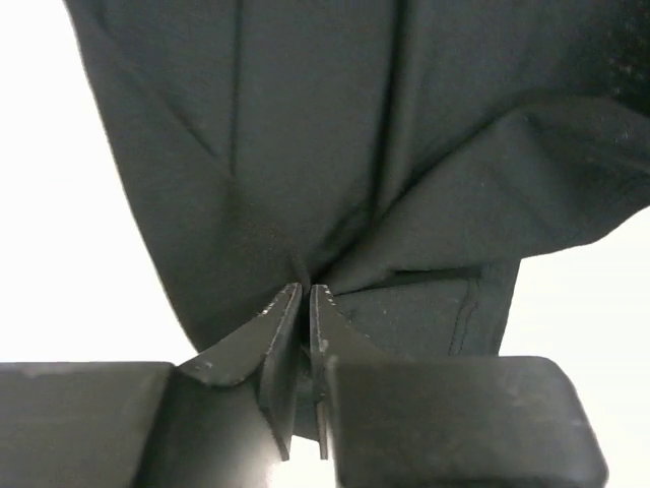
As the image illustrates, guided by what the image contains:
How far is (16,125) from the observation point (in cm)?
15.2

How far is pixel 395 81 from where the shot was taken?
0.174 metres

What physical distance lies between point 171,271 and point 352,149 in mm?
96

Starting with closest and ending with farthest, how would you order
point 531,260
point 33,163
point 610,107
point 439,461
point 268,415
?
point 439,461, point 268,415, point 33,163, point 610,107, point 531,260

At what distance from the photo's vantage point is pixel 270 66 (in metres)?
0.164

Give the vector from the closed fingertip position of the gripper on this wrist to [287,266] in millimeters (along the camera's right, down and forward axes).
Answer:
(-8, -9, 24)

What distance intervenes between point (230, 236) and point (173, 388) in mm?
138

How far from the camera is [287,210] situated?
0.175 metres

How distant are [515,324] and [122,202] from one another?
20.9 cm

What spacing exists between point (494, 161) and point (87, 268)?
0.609 feet

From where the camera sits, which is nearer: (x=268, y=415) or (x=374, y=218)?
(x=268, y=415)

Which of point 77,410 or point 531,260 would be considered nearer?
point 77,410

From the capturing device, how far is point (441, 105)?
0.177m

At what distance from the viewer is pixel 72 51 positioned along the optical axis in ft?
0.500

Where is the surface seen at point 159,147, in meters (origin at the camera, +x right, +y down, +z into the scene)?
(-0.064, -0.041, 0.160)

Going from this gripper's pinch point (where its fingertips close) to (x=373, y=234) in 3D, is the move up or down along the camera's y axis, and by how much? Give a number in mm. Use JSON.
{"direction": "up", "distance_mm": 24}

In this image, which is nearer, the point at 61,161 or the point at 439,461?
the point at 439,461

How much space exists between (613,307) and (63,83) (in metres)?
0.305

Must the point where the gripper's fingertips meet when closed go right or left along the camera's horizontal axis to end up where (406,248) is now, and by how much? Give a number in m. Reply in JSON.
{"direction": "right", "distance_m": 0.045}

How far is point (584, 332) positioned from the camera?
232mm

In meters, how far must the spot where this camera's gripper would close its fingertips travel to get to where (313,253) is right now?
0.034

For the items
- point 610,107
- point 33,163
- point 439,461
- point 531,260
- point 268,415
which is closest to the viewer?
point 439,461

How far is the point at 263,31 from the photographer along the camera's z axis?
0.527ft

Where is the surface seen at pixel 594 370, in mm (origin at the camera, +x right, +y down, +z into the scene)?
(169, 74, 239)

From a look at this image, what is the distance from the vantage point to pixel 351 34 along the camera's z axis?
16.8 cm

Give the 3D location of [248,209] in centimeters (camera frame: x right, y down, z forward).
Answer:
(-3.0, -1.7, 17.0)

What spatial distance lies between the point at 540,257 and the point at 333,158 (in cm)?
13.1
